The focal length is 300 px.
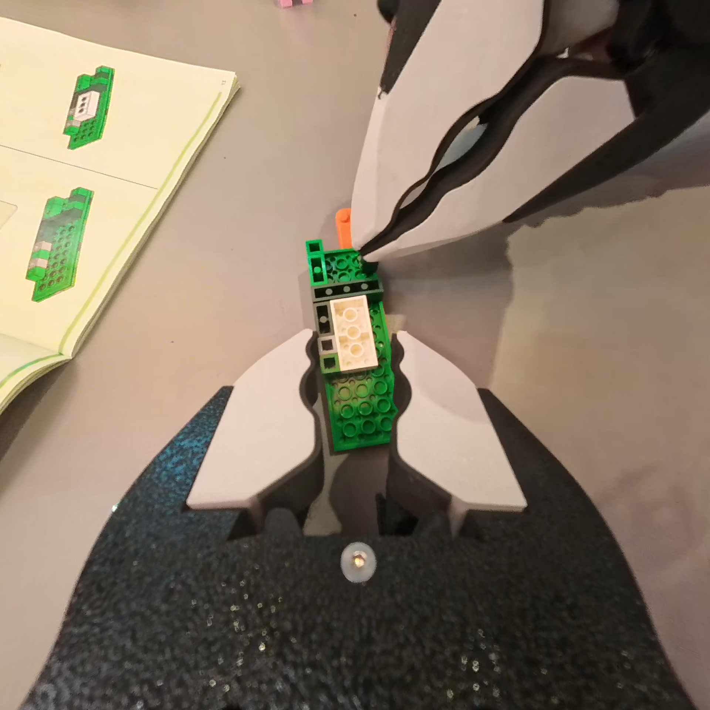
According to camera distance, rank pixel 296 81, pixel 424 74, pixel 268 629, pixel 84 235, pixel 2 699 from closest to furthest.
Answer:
pixel 268 629 → pixel 424 74 → pixel 2 699 → pixel 84 235 → pixel 296 81

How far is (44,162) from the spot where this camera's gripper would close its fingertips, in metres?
0.211

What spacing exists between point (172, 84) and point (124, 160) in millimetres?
66

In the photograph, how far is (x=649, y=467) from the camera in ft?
0.446

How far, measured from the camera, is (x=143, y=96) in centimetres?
19.0

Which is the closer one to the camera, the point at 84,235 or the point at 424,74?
the point at 424,74

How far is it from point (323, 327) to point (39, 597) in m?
0.153

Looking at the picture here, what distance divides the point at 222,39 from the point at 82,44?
9.2 cm

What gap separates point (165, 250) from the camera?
0.162 m

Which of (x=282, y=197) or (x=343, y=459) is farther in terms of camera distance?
(x=282, y=197)

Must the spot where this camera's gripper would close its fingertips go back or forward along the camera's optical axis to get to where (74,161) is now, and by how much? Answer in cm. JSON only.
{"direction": "forward", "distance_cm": 3.1}

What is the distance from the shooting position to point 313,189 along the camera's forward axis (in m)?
0.176

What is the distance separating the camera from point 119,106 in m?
0.188

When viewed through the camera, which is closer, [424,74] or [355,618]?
[355,618]

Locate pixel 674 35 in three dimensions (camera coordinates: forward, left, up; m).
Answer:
(0.075, -0.080, 0.080)

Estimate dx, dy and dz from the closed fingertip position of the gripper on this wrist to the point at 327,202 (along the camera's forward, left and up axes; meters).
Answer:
(0.030, 0.016, 0.080)

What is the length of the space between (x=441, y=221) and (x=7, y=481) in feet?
0.686

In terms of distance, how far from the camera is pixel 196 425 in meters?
0.080

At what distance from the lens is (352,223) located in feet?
0.404

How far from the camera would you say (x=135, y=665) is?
0.129 feet

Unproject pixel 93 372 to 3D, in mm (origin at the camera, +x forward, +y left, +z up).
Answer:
(142, 125, -8)

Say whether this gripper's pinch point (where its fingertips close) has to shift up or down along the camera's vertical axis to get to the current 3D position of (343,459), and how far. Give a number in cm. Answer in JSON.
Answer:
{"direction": "down", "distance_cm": 5.6}

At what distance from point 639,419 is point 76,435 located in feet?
0.857

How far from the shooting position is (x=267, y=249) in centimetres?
16.4

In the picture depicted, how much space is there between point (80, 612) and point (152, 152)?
0.730 feet

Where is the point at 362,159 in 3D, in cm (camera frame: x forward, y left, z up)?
(10.3, -0.3, 6.8)

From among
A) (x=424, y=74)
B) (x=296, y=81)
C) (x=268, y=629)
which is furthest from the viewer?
(x=296, y=81)
